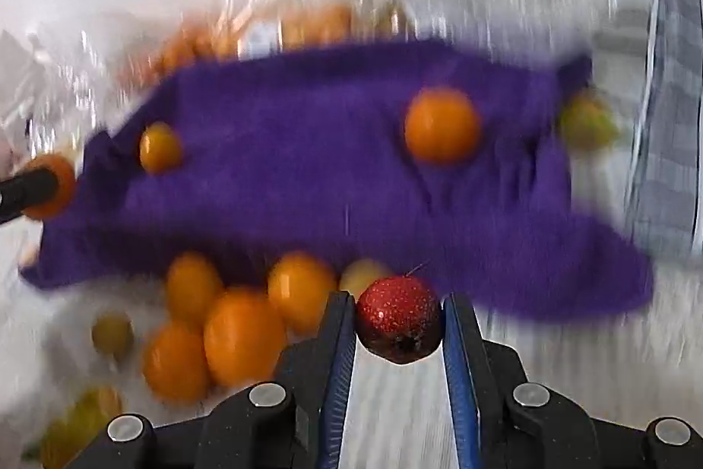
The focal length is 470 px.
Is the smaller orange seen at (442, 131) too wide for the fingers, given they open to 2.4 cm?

yes

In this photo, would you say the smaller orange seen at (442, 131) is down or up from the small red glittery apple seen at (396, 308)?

up

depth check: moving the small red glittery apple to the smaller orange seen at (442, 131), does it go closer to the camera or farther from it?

farther

